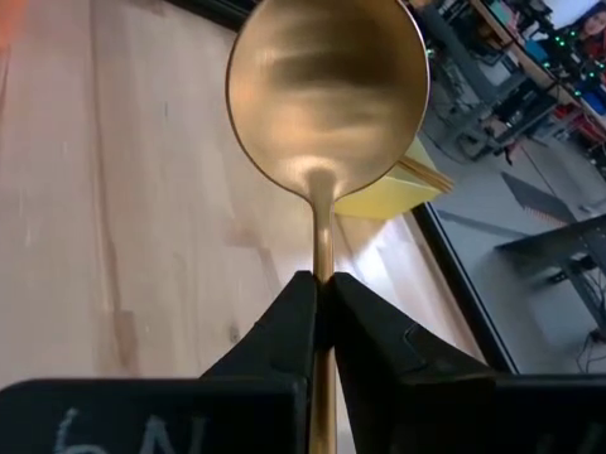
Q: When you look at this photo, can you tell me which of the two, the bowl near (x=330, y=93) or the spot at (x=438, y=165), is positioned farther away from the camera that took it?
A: the spot at (x=438, y=165)
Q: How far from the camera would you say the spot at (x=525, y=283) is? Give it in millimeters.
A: approximately 2781 millimeters
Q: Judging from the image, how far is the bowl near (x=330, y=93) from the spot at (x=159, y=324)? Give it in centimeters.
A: approximately 17.5 centimeters
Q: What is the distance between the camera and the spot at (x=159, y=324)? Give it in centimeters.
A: approximately 23.1 centimeters
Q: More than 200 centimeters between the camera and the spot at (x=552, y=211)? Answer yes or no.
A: yes
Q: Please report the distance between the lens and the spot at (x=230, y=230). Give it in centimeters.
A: approximately 30.3 centimeters
